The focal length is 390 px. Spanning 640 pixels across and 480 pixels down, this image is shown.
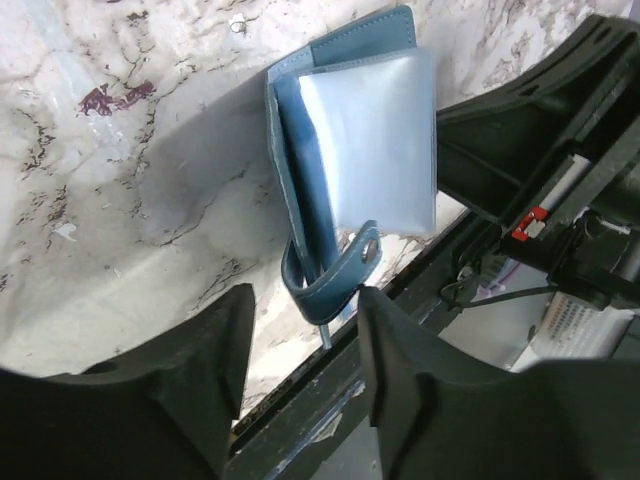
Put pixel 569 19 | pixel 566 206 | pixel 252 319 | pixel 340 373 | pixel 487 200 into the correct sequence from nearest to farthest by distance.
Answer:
pixel 252 319
pixel 566 206
pixel 487 200
pixel 340 373
pixel 569 19

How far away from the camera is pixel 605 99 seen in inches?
6.49

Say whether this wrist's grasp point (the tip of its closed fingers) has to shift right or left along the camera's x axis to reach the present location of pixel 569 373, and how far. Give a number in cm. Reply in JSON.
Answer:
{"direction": "right", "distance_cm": 2.7}

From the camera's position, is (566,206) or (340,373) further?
(340,373)

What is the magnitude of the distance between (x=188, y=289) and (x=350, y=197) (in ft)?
0.292

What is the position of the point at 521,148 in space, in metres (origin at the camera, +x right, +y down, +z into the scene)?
(0.100, -0.049, 0.196)

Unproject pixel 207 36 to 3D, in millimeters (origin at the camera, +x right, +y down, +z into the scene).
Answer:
(-44, -79, 146)

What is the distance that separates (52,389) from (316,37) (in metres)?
0.180

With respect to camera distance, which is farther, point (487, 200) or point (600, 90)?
point (487, 200)

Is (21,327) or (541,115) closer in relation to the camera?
(21,327)

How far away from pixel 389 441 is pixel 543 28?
1.244 ft

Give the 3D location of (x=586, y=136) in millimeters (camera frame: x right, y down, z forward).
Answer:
(121, -50, 178)

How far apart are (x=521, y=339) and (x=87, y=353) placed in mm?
842

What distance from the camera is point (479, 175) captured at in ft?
0.692

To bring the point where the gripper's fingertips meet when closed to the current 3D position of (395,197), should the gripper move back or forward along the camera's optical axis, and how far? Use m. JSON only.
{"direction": "forward", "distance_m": 0.036}

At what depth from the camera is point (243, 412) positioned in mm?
260

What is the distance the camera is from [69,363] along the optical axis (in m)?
0.162

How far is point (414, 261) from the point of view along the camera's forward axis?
34.9cm

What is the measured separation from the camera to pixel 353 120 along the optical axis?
0.552 ft

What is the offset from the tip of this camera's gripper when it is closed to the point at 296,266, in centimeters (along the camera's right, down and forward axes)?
(-0.4, -1.0, 1.3)

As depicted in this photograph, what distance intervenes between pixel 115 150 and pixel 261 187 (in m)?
0.069

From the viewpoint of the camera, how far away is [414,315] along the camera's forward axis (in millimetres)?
388

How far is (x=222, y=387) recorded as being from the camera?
9.8 centimetres

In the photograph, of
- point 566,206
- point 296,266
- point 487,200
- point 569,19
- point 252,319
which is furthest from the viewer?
point 569,19

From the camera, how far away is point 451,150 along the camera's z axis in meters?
0.211

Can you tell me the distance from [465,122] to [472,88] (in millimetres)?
112

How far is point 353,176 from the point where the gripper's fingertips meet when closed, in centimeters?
6.1
